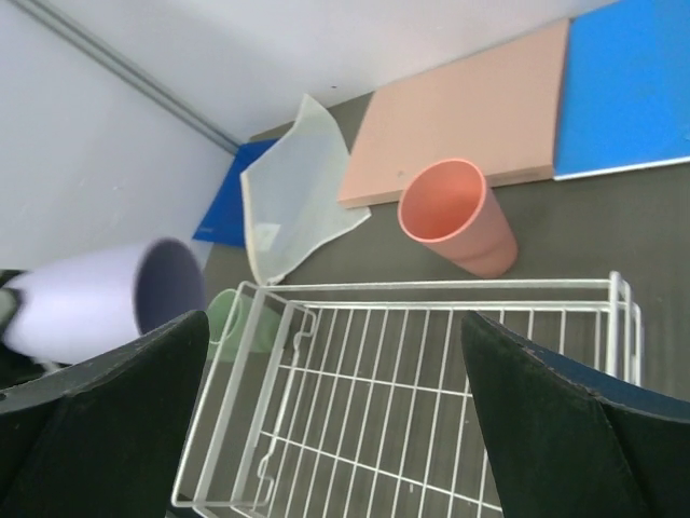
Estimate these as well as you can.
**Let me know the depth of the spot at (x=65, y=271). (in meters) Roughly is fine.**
Around 0.24 meters.

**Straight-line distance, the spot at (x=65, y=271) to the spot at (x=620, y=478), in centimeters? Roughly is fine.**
Best guess: 27 centimeters.

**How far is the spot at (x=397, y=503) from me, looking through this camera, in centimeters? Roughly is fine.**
Depth: 43 centimeters.

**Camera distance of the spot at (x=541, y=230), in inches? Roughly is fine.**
Maybe 18 inches.

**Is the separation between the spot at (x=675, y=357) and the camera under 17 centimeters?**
nope

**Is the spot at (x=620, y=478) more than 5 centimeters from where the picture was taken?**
yep

